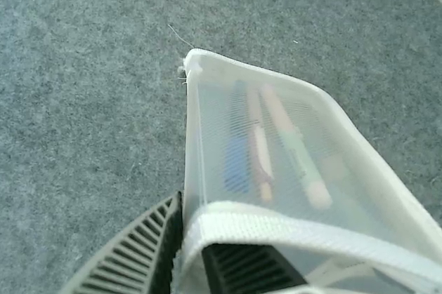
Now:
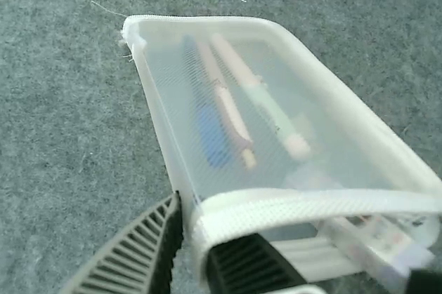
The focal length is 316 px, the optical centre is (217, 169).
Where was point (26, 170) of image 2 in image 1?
[78, 171]
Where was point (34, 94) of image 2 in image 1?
[96, 102]
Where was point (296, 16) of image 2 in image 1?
[342, 62]
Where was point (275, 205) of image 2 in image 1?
moved
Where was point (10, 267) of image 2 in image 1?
[50, 261]
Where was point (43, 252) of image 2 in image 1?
[83, 251]
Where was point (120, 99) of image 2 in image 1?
[172, 117]
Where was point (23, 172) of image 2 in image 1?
[75, 172]
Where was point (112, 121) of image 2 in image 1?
[163, 136]
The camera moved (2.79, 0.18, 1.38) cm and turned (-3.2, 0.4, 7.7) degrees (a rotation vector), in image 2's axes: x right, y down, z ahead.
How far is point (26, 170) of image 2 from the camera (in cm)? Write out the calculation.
Same point in image 1: (78, 171)
Lens distortion: small
Corrected for the turn = (78, 171) rotated by (3.2, -0.4, -7.7) degrees = (76, 172)
Disparity in x = 76 - 26 = 50 px
Pixels from centre = 76 - 217 = -141 px
Depth = (focal length × move right - pixels from centre × move ahead) / disparity = (316 × 2.79 - (-141) × 1.38) / 50 = (881.64 - (-194.58)) / 50 = 1076.22 / 50 = 21.5 cm
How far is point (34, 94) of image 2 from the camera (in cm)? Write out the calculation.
Same point in image 1: (96, 102)
Lens distortion: small
Corrected for the turn = (96, 102) rotated by (3.2, -0.4, -7.7) degrees = (83, 100)
Disparity in x = 83 - 34 = 49 px
Pixels from centre = 83 - 217 = -134 px
Depth = (focal length × move right - pixels from centre × move ahead) / disparity = (316 × 2.79 - (-134) × 1.38) / 49 = (881.64 - (-184.92)) / 49 = 1066.56 / 49 = 21.8 cm
